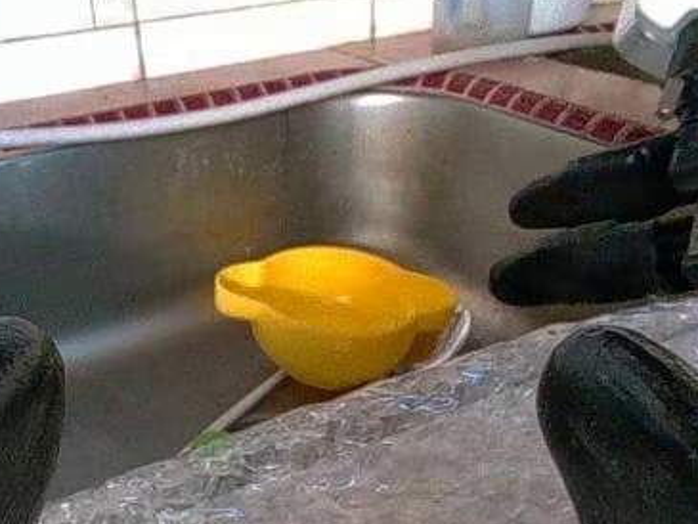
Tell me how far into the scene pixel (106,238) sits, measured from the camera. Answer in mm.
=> ~455mm.
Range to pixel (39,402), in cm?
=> ~8.4cm.
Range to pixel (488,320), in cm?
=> ~48.8cm.
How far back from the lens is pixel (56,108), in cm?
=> ~46.1cm.
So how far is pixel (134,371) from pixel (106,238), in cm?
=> ~8.4cm.
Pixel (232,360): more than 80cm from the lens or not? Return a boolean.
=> False
